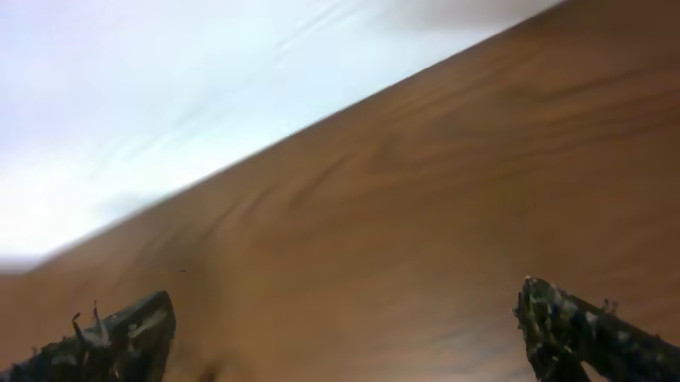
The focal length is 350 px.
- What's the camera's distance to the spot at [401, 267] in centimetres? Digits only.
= 39.9
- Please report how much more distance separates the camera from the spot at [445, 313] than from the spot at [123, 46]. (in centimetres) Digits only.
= 6.0
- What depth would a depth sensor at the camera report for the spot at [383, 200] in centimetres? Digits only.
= 42.3
